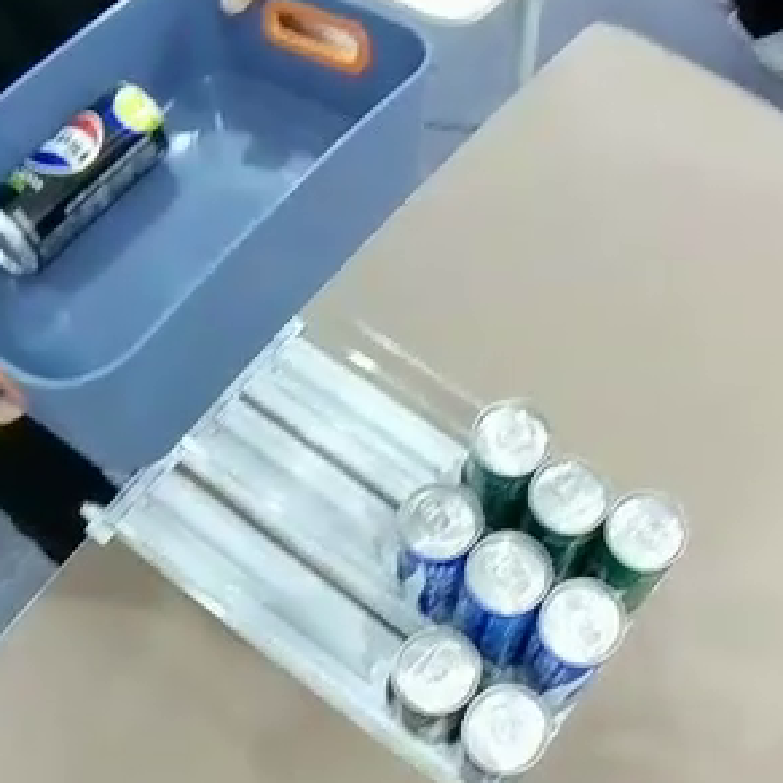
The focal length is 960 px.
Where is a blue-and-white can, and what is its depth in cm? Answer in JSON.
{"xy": [505, 583], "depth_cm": 57.0}
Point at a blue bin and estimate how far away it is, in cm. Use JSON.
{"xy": [290, 97], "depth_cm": 55.8}
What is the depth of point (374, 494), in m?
0.743
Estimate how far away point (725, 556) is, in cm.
72.6
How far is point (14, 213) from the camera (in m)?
0.471
